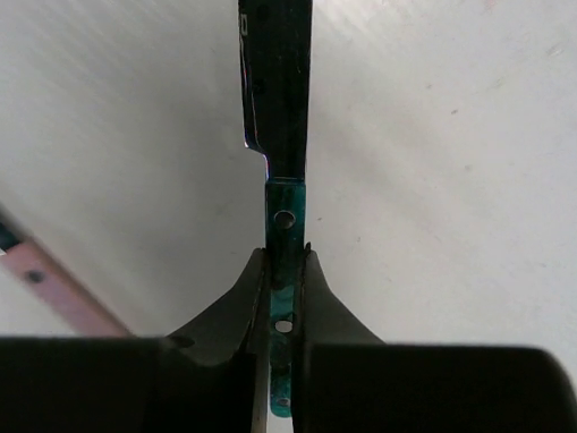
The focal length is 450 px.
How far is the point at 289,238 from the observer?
0.442ft

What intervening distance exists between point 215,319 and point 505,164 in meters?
0.134

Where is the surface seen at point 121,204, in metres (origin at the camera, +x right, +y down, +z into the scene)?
(-0.059, -0.004, 0.160)

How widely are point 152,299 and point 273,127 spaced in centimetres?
10.0

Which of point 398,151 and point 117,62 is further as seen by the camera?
point 398,151

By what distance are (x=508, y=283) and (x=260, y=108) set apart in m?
0.149

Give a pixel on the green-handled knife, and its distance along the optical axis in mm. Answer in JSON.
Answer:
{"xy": [281, 79], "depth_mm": 111}

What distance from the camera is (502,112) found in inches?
6.24

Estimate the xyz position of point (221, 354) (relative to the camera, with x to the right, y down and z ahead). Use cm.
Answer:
(-1.0, 2.0, 6.6)

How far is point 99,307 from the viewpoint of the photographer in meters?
0.179

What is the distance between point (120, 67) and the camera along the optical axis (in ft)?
0.453

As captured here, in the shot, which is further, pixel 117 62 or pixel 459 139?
pixel 459 139

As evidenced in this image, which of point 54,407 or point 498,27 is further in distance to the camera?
point 498,27

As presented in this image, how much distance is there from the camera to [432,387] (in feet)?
0.105

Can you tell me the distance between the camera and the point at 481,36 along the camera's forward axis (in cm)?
14.5

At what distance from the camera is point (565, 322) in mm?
216

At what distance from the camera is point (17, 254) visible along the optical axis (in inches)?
6.43

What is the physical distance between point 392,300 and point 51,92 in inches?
6.01
